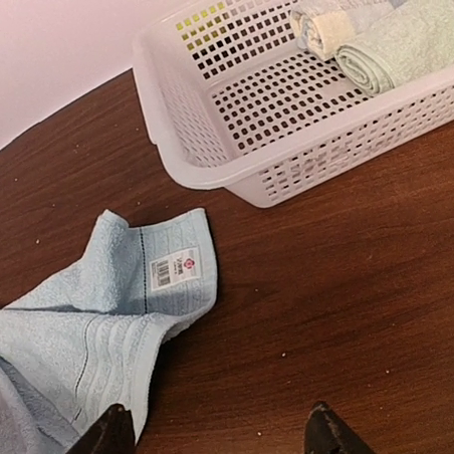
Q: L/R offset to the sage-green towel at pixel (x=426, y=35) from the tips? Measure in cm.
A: From here, 19.3cm to the right.
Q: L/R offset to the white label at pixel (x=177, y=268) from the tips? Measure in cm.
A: From here, 3.2cm to the left.
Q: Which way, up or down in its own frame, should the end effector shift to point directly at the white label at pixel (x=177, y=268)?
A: It's down in the gripper's frame.
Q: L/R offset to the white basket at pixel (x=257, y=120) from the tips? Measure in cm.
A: From here, 4.4cm to the right.
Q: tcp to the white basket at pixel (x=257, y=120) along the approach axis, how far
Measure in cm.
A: Around 28.7cm to go.
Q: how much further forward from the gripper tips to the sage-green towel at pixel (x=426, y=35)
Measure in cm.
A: About 22.2cm, forward only.
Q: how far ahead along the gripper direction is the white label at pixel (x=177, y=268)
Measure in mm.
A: 197mm from the fingertips.
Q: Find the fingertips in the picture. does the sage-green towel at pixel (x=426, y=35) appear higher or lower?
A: In the picture, the sage-green towel at pixel (x=426, y=35) appears higher than the fingertips.
